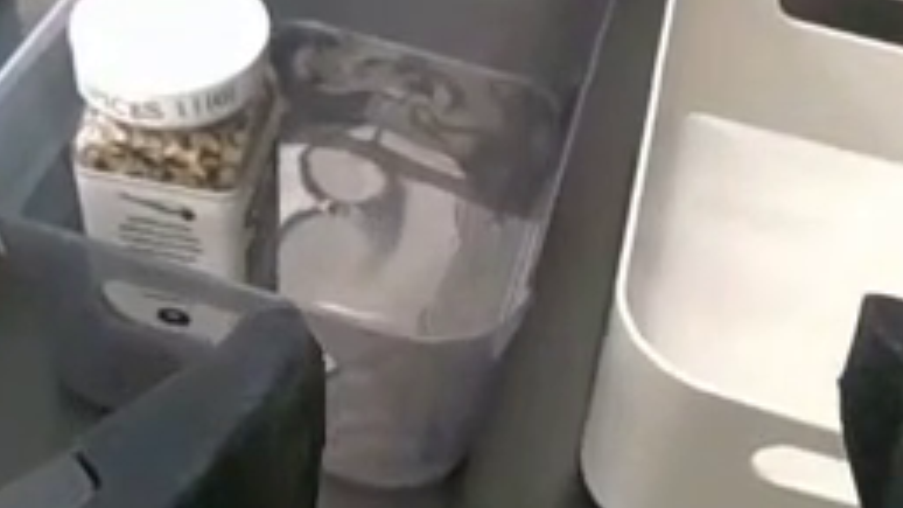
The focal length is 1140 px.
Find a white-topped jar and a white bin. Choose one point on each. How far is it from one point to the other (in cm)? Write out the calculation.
White-topped jar: at (166, 26), depth ≈ 26.8 cm
White bin: at (852, 169), depth ≈ 44.0 cm
Gap in the image plane ≈ 22.2 cm
Depth gap = 44.0 − 26.8 = 17.2 cm
Distance = √(gap in the image plane² + depth gap²) = √(22.2² + 17.2²) = 28.1 cm
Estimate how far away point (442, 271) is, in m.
0.383
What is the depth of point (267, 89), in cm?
28.1
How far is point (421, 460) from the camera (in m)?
0.313
